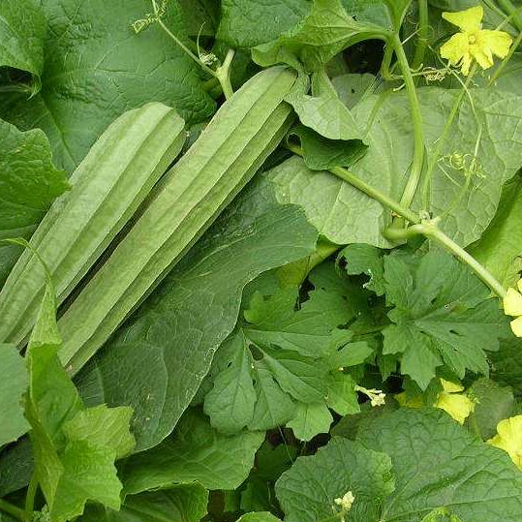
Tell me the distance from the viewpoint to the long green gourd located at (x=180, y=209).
951 mm.
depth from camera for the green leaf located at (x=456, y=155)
990 mm.
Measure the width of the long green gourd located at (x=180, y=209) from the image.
44 mm.
